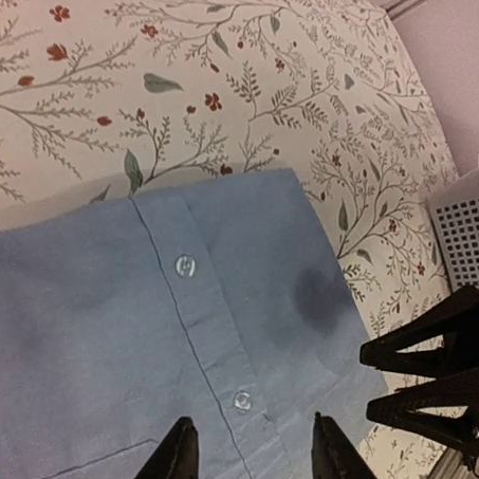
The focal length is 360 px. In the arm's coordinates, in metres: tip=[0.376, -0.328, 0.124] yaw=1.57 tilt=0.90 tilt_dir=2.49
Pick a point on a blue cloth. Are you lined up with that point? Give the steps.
Blue cloth: at (83, 335)
Spot straight below the gripper: (140, 385)
Error right in the picture: about -0.030 m
Error up in the picture: about 0.025 m
Picture right, in the arm's axes = (cos(yaw), sin(yaw)) = (cos(1.57), sin(1.57)) = (0.001, 1.000)
Picture up, in the arm's axes = (-sin(yaw), cos(yaw)) = (-1.000, 0.001)
Move = error right * picture right + error up * picture up = -0.030 * (0.001, 1.000) + 0.025 * (-1.000, 0.001) = (-0.025, -0.030) m
Goal = tip + move = (0.376, -0.328) + (-0.025, -0.030) = (0.351, -0.358) m
Distance to move = sqrt((-0.025)^2 + (-0.030)^2) = 0.039 m
Lined up (within 0.02 m)? 0.039 >= 0.02, so no
